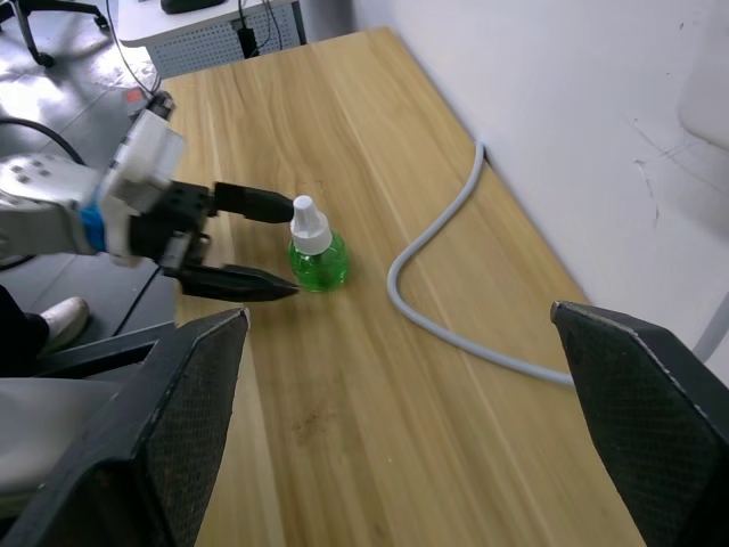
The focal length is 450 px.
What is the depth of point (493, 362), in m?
0.30
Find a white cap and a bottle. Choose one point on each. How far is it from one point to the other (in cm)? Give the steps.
White cap: at (310, 225), depth: about 30.7 cm
Bottle: at (317, 251), depth: about 32.1 cm
Gap across the image: about 1.8 cm
Depth gap = 32.1 - 30.7 = 1.4 cm
Distance = sqrt(gap across the image^2 + depth gap^2) = sqrt(1.8^2 + 1.4^2) = 2.3 cm
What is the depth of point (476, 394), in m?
0.29
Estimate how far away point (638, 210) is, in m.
0.25
